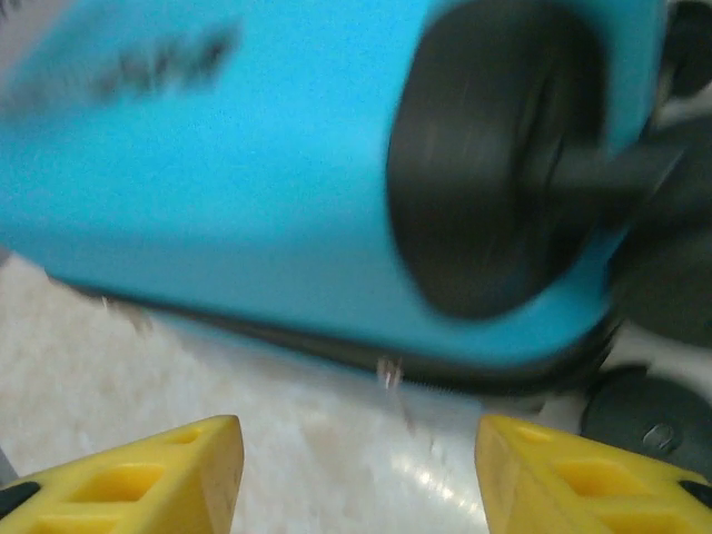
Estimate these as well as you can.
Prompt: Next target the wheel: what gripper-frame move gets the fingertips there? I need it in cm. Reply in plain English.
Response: Getting the fingertips onto the wheel requires moving 3.1 cm right, 5.2 cm up and 2.6 cm forward.

